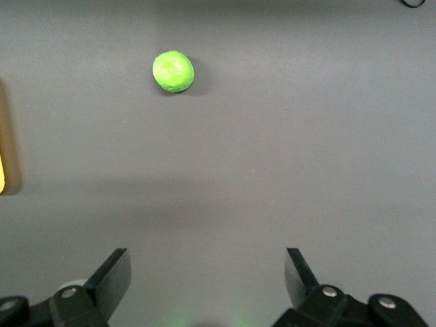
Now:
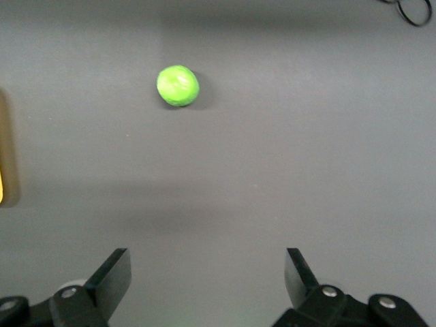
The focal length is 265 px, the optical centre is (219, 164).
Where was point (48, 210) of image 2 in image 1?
[49, 197]
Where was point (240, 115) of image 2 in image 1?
[236, 100]
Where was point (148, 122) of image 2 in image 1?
[145, 109]
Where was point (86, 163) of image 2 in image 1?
[84, 150]
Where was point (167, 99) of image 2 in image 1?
[163, 85]
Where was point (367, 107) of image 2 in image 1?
[362, 90]
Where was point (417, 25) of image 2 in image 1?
[412, 7]
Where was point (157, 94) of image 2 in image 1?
[152, 80]
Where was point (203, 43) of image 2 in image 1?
[197, 29]
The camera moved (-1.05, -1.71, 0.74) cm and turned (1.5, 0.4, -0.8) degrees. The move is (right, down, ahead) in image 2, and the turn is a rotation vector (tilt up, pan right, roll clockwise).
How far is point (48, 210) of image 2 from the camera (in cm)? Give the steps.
Match in image 1: (49, 197)
Lens distortion: small
With the camera's turn undone = (49, 197) rotated by (-1.5, -0.4, 0.8) degrees = (45, 202)
Disparity in y = 202 − 210 = -8 px, too small to triangulate
Depth by eye ≈ 58.0 cm
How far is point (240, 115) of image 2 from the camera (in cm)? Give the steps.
Match in image 1: (236, 100)
Lens distortion: small
With the camera's turn undone = (236, 100) rotated by (-1.5, -0.4, 0.8) degrees = (235, 108)
Disparity in y = 108 − 115 = -7 px, too small to triangulate
Depth by eye ≈ 53.6 cm
